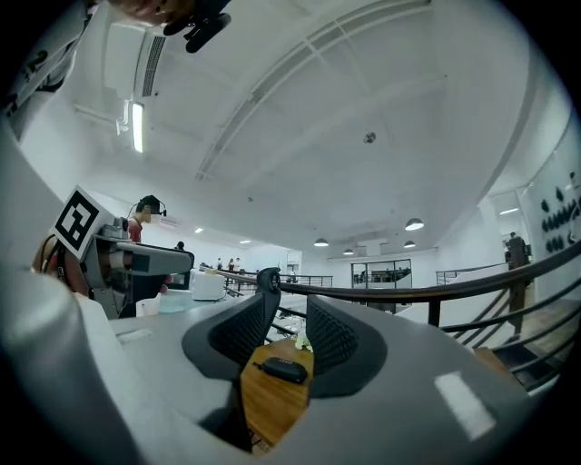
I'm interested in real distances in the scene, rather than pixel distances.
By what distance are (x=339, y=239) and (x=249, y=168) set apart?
4.613 meters

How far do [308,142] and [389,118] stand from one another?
1563 millimetres

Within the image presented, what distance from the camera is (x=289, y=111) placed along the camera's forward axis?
1.920 meters

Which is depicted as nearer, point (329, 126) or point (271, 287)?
point (271, 287)

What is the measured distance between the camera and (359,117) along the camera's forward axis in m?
1.793

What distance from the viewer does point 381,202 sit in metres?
3.468

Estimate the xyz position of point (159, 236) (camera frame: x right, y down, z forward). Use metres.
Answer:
(-4.488, 0.270, 3.817)

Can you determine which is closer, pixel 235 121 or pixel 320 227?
pixel 235 121

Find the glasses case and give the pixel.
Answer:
[283, 369]

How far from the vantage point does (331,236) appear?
578.4 centimetres

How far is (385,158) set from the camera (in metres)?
2.320

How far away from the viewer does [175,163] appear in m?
2.751

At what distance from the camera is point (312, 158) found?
2.771 metres

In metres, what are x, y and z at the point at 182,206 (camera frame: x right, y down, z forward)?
(-2.859, -0.610, 3.208)

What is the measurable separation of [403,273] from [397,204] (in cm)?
280.8

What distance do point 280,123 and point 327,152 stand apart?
3.556 ft

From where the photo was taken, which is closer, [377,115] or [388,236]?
[377,115]

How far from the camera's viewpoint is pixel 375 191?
3164 mm
